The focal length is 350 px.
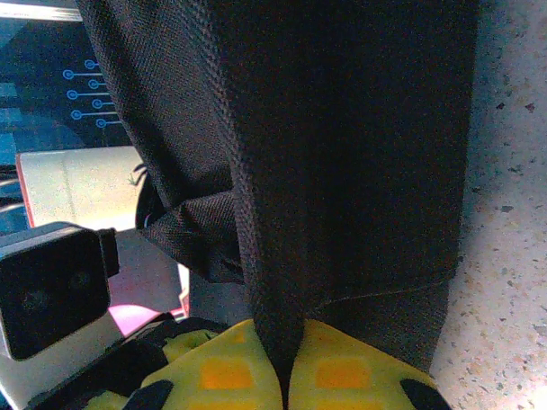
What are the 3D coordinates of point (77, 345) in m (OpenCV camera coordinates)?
(-0.089, 0.064, 0.159)

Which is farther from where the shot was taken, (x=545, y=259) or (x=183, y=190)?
(x=183, y=190)

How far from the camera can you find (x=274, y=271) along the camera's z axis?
76mm

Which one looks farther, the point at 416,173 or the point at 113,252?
the point at 113,252

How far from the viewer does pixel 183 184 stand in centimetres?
13.7

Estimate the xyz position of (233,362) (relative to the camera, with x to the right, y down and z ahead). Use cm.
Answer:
(-0.8, 3.2, 7.0)

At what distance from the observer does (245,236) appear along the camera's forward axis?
0.245 ft

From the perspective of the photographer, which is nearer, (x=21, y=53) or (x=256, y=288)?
(x=256, y=288)

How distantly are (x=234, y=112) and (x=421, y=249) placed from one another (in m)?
0.075

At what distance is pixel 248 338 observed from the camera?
7.9 centimetres

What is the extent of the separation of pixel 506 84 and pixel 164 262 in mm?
695

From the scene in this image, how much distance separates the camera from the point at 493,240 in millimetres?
115

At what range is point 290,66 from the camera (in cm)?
7.7

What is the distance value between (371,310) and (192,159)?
84 millimetres

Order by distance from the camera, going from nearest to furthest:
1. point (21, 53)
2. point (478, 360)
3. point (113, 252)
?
point (478, 360) → point (113, 252) → point (21, 53)

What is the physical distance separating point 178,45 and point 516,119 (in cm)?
10.5

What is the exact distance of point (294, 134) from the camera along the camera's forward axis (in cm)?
7.9

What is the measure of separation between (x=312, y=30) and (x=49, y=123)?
720mm

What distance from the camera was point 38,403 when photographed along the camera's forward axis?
0.441 ft

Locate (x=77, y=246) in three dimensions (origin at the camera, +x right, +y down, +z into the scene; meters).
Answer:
(-0.081, 0.017, 0.146)

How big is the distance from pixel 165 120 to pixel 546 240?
0.129m

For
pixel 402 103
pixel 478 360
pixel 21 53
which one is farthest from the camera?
pixel 21 53

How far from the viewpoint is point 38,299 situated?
13.4cm
